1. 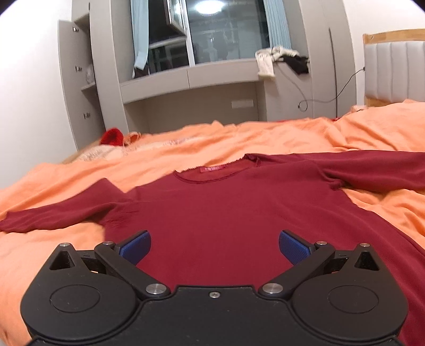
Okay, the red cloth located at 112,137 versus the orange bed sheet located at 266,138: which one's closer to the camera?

The orange bed sheet

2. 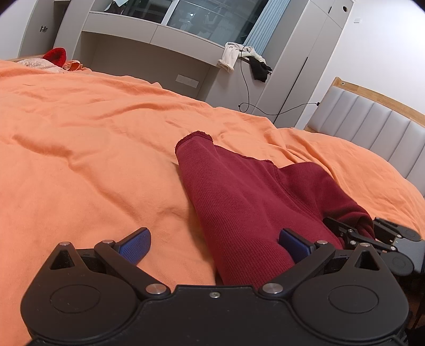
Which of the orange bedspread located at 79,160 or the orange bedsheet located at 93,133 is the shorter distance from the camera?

The orange bedspread

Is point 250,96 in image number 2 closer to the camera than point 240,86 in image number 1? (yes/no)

Yes

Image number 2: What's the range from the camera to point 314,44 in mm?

About 1500 millimeters

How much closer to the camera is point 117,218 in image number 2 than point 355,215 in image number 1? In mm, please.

96 millimeters

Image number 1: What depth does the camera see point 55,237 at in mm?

About 280 millimeters

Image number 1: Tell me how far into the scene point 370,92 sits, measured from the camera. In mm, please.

About 1022 millimeters

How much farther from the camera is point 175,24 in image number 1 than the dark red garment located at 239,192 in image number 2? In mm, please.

1322 millimeters

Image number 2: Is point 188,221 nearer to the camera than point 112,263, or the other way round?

Point 112,263

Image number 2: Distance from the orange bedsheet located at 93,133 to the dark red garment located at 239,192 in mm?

About 202 millimeters

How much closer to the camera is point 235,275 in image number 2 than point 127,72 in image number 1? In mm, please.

1575 millimeters

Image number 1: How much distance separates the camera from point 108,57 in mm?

About 1432 millimeters

